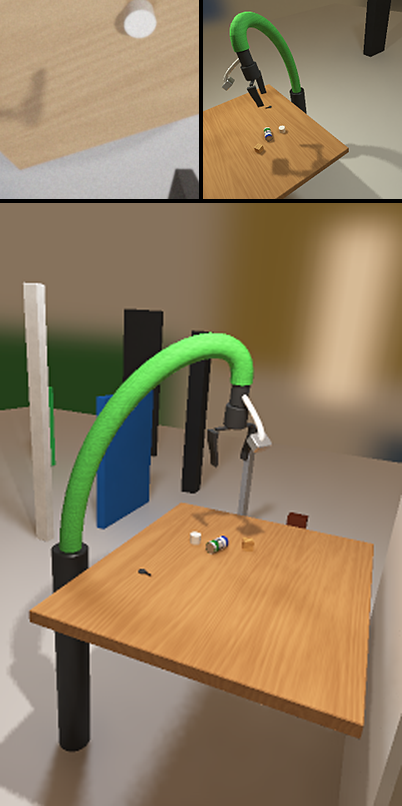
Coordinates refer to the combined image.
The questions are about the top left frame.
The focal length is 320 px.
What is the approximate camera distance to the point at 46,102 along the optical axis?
414mm

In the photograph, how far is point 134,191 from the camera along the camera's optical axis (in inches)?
63.70

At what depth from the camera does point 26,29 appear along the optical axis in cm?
34.2

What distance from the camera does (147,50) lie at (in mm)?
358

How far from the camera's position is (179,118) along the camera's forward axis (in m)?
0.426

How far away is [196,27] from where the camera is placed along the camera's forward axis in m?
0.339

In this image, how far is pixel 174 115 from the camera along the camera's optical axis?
1.387 feet

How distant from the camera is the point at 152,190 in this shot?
160.7 centimetres

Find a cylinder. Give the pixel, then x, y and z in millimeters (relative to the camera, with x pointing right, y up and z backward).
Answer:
(139,18), at (37, 76, -305)
